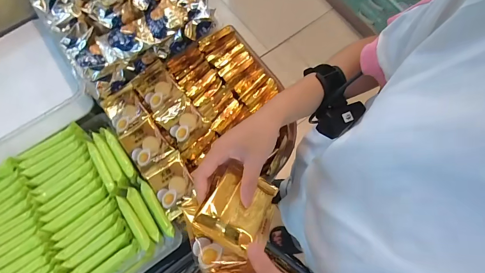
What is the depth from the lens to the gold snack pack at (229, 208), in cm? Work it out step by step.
Opposite edges: (260, 177), (219, 243)
Actual span across the line of sight: about 9.2 cm
Span in the image = sqrt((260 - 219)^2 + (243 - 177)^2) = 78 px
Focal length: about 280 px
Distance from the camera = focal length * actual span / span in the image = 280 * 9.2 / 78 = 33.0 cm
